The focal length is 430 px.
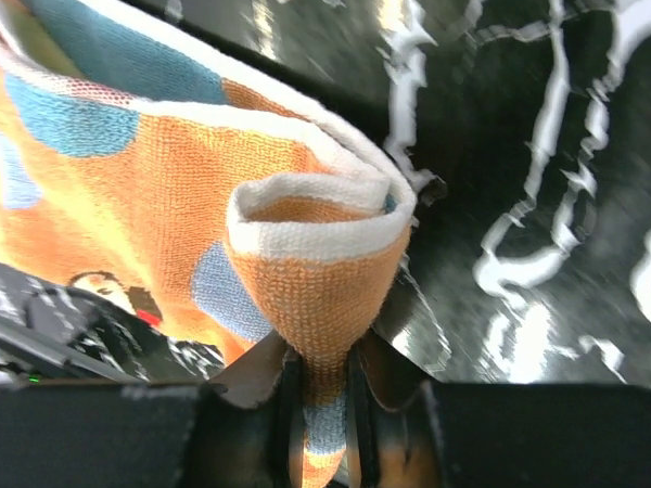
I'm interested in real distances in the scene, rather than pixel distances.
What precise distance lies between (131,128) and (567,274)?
13.2 cm

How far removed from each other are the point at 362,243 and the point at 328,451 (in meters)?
0.067

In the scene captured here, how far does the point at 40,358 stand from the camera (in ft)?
1.421

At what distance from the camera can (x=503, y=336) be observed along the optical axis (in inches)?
5.50

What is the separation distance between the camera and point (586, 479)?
29 mm

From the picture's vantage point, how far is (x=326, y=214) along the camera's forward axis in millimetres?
101

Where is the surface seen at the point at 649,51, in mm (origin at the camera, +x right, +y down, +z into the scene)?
(64, -38, 83)

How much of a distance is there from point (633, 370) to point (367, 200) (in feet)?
0.323

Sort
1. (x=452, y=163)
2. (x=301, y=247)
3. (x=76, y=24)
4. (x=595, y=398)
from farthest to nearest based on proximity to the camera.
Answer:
(x=76, y=24)
(x=452, y=163)
(x=301, y=247)
(x=595, y=398)

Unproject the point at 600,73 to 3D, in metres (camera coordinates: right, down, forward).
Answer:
(0.058, -0.036, 0.088)

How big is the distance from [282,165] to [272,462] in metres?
0.080

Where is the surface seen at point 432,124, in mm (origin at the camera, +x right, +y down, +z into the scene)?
(28, -31, 111)

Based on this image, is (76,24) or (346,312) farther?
(76,24)

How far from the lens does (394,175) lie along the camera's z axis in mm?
106

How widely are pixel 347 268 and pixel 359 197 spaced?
18 millimetres

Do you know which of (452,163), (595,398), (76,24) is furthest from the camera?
(76,24)

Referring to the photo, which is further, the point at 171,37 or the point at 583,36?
the point at 171,37

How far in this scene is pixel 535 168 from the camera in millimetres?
105

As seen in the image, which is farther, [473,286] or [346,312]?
[473,286]

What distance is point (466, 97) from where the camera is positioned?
0.104 metres

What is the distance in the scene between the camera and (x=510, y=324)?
0.446ft

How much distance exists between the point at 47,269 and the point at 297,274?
166 mm

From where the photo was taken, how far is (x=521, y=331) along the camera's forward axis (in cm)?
13.5
